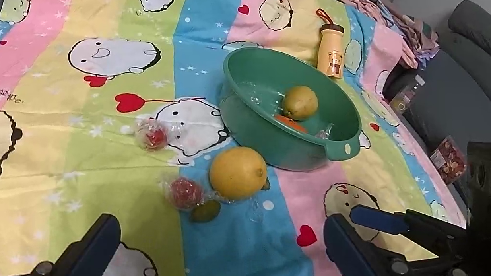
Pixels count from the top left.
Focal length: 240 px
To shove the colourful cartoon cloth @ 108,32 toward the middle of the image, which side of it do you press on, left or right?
Left.
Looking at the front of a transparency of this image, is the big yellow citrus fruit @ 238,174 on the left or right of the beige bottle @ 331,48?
Left.
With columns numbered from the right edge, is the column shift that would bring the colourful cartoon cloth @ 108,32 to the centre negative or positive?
Negative.
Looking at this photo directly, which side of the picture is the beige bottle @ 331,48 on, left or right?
Right.
